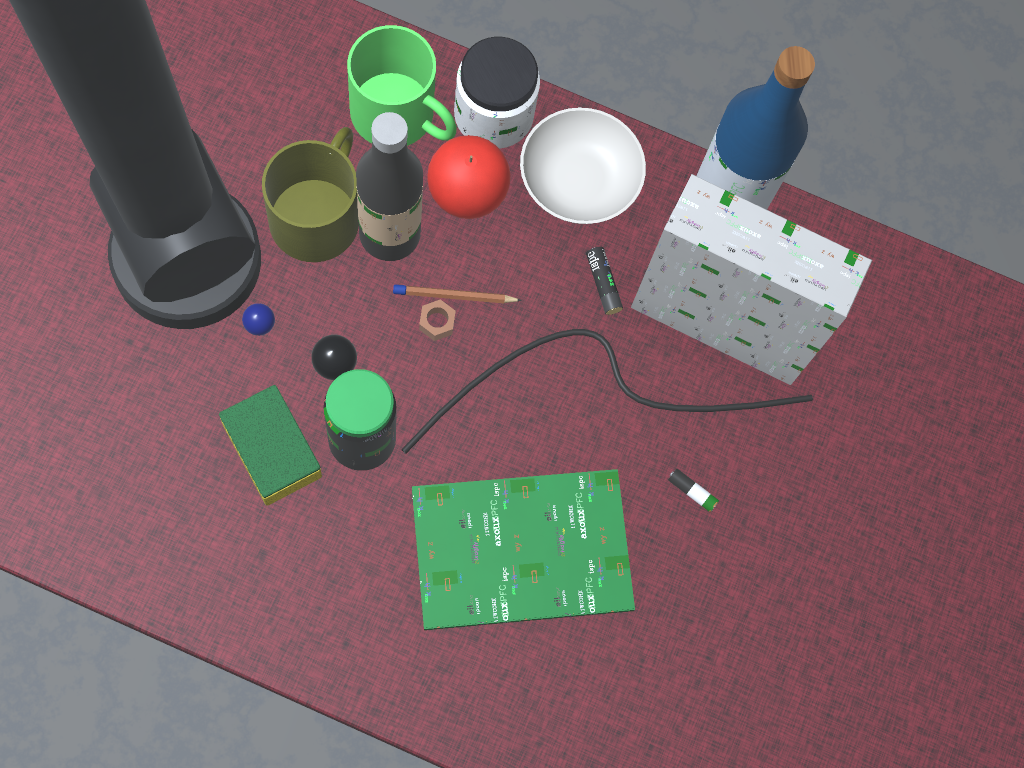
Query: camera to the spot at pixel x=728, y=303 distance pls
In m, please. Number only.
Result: 1.45
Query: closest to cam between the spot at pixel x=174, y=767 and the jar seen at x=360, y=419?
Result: jar seen at x=360, y=419
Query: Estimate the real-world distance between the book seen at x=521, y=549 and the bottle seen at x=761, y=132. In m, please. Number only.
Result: 0.43
